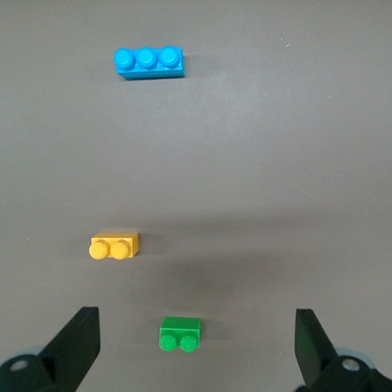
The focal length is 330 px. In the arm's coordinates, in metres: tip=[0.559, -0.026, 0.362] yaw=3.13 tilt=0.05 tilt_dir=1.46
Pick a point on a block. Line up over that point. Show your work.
Block: pixel (114, 247)
Where the gripper would land: (214, 196)
Gap right in the picture ≈ -0.146 m
Gap up in the picture ≈ -0.063 m
Picture right, in the arm's axes = (cos(yaw), sin(yaw)) = (cos(3.13), sin(3.13)) = (-1.000, 0.012)
Picture up, in the arm's axes = (-sin(yaw), cos(yaw)) = (-0.012, -1.000)
Move = gap right · picture right + gap up · picture up = -0.146 · (-1.000, 0.012) + (-0.063) · (-0.012, -1.000) = (0.147, 0.061) m
New position = tip + move = (0.559, -0.026) + (0.147, 0.061) = (0.706, 0.035) m
Length of the move = √(0.147² + 0.061²) = 0.159 m
Lined up to begin with (within 0.02 m)? 0.159 ≥ 0.02, so no
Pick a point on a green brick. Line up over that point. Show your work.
Green brick: pixel (179, 334)
Where the gripper would land: (214, 196)
Gap right in the picture ≈ -0.059 m
Gap up in the picture ≈ -0.210 m
Picture right, in the arm's axes = (cos(yaw), sin(yaw)) = (cos(3.13), sin(3.13)) = (-1.000, 0.012)
Picture up, in the arm's axes = (-sin(yaw), cos(yaw)) = (-0.012, -1.000)
Move = gap right · picture right + gap up · picture up = -0.059 · (-1.000, 0.012) + (-0.210) · (-0.012, -1.000) = (0.062, 0.209) m
New position = tip + move = (0.559, -0.026) + (0.062, 0.209) = (0.621, 0.183) m
Length of the move = √(0.062² + 0.209²) = 0.218 m
Lined up to begin with (within 0.02 m)? 0.218 ≥ 0.02, so no
